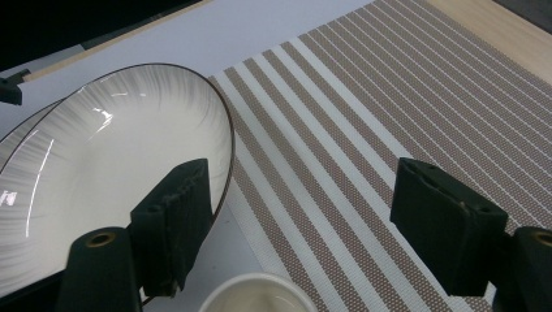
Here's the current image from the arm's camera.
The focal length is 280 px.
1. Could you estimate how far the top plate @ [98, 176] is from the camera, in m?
approximately 0.237 meters
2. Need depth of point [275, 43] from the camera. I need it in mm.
approximately 308 millimeters
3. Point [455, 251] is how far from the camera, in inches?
approximately 2.7 inches
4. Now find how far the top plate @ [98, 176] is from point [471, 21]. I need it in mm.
approximately 428 millimeters
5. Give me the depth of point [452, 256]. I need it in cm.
approximately 7.0 centimeters
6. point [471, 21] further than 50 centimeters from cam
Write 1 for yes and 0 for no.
0
